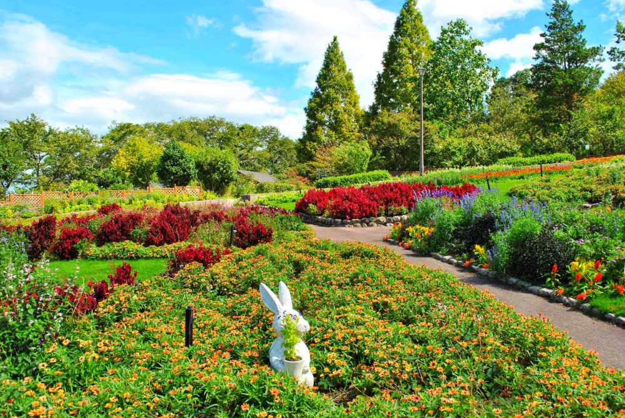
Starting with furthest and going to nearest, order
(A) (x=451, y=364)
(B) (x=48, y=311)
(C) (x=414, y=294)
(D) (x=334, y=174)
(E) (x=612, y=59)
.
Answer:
(E) (x=612, y=59) > (D) (x=334, y=174) > (C) (x=414, y=294) > (B) (x=48, y=311) > (A) (x=451, y=364)

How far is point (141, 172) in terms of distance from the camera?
43326 mm

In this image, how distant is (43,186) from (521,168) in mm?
37817

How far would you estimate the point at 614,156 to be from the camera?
26.0m

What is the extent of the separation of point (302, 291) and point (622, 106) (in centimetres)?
4147

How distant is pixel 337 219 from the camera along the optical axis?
46.0 feet

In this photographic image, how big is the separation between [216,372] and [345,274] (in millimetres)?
3214

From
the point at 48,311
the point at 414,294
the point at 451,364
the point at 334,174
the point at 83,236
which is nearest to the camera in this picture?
the point at 451,364

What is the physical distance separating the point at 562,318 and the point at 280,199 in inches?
671

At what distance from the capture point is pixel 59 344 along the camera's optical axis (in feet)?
12.6

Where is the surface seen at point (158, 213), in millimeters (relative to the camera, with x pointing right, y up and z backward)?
(-4384, -115, -12060)

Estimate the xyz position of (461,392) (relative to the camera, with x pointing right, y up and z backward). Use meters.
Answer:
(1.01, -1.24, -2.88)

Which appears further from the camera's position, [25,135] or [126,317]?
[25,135]

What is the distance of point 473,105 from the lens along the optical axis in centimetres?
4051

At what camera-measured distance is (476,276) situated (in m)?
7.59

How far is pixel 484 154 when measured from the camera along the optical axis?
34605 millimetres

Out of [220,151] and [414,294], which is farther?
[220,151]

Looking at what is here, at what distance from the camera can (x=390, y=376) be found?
11.3 ft

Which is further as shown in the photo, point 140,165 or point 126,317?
point 140,165

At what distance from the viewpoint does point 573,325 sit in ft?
17.4

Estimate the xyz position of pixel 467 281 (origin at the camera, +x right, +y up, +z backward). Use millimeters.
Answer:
(2645, -1239, -7253)

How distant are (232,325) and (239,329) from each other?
0.08 metres

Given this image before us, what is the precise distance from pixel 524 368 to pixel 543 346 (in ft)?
1.22
